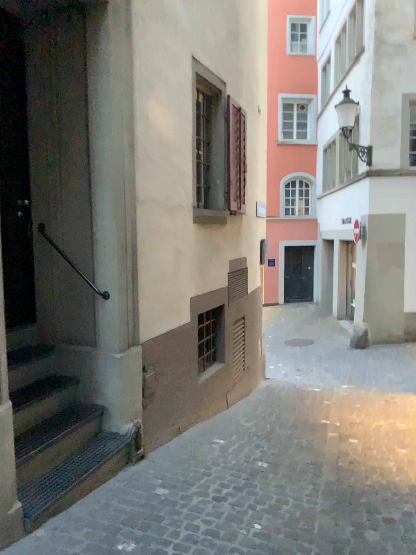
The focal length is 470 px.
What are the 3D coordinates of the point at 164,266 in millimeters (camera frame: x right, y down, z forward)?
(-365, -92, 3911)

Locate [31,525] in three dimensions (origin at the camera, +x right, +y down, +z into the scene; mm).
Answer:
(-902, 1267, 2404)

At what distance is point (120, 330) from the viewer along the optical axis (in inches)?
129

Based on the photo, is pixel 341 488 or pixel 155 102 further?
pixel 155 102

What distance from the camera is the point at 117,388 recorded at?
10.9 ft

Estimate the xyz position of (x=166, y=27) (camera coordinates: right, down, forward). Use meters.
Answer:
(-0.34, -2.06, 3.84)

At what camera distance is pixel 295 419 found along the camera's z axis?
4779 mm

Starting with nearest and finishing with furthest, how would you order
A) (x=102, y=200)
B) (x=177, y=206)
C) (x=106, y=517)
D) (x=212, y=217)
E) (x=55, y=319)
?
1. (x=106, y=517)
2. (x=102, y=200)
3. (x=55, y=319)
4. (x=177, y=206)
5. (x=212, y=217)

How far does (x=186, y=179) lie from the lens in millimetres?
4332

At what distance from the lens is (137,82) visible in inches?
132

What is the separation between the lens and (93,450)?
310 cm

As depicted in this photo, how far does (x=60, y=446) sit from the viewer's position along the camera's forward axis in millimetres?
2934

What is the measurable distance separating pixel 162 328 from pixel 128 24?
2.26 metres

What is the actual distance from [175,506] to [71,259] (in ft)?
5.90

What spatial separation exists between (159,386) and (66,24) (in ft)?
9.15

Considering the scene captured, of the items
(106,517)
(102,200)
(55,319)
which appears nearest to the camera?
(106,517)

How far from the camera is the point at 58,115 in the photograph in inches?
131

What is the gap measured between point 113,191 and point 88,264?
582mm

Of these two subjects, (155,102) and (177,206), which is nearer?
(155,102)

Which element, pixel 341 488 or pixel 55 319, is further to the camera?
pixel 55 319

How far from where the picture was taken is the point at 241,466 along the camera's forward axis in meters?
3.48

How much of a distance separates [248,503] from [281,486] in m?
0.39

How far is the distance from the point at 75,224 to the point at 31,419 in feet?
4.45
